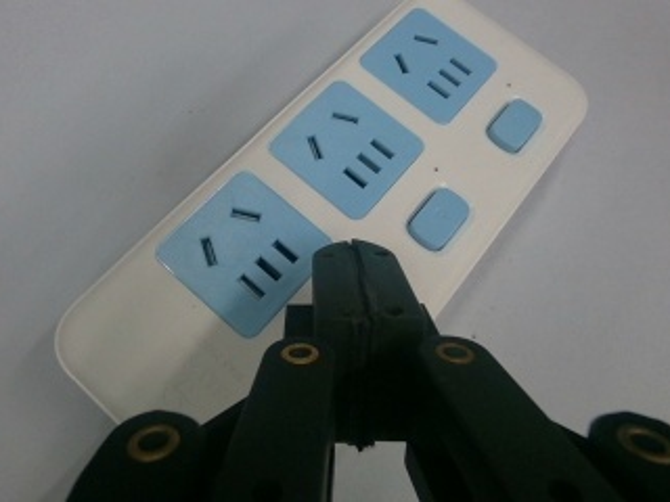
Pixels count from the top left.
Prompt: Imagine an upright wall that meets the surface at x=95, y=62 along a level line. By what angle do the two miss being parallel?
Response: 90°

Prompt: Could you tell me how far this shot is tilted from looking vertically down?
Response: 20°

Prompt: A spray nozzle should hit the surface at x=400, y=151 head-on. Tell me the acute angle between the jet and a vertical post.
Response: 1°

